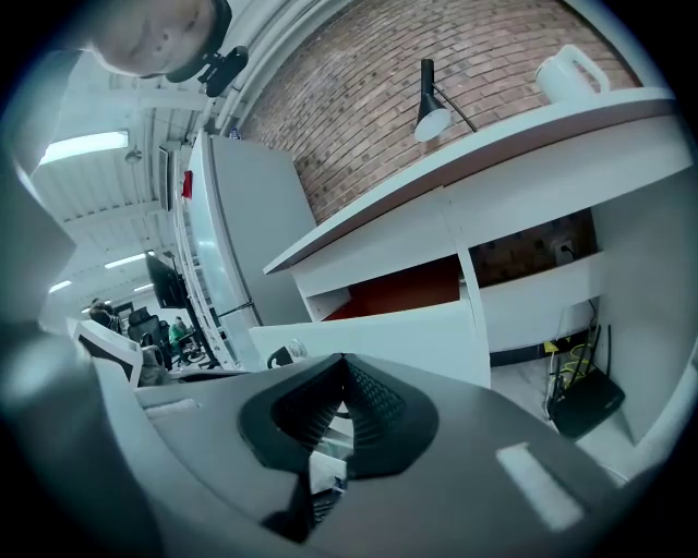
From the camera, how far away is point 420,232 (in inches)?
7.35

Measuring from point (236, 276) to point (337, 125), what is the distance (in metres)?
0.892

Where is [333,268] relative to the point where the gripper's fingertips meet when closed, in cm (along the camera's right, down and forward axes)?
(-1.8, -6.0, 17.7)

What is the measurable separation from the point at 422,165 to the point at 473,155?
1.79 inches

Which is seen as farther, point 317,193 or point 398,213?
point 317,193

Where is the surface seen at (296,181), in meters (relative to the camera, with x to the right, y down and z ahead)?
(-0.294, -0.522, 0.854)

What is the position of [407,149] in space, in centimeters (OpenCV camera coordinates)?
(25.4, -52.5, 59.0)

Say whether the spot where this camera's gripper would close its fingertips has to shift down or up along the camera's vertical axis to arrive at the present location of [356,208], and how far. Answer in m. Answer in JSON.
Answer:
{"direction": "up", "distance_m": 0.118}

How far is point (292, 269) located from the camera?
35.7cm

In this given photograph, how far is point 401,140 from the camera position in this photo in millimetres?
588

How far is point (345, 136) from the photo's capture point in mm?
718

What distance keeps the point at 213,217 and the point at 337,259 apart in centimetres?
53.0

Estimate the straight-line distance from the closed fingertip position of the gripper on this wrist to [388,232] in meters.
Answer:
0.159

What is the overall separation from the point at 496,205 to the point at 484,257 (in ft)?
1.821

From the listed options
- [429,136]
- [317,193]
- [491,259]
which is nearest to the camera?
[429,136]

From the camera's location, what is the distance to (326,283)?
304 mm

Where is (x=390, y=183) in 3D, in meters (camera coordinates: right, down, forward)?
(0.038, -0.079, 0.134)

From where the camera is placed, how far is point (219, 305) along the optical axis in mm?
674

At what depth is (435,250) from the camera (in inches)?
7.19

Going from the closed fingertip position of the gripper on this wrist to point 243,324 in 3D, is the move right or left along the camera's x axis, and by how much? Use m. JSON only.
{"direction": "left", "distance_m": 0.358}

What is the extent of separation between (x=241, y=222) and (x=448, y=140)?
0.877 metres

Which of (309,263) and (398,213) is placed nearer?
(398,213)

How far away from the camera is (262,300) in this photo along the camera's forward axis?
1.840ft

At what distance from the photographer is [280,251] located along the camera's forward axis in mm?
676

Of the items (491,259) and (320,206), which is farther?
(320,206)

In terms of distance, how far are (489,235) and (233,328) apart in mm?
867

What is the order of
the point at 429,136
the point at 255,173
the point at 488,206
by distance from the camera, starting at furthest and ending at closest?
the point at 255,173 → the point at 429,136 → the point at 488,206
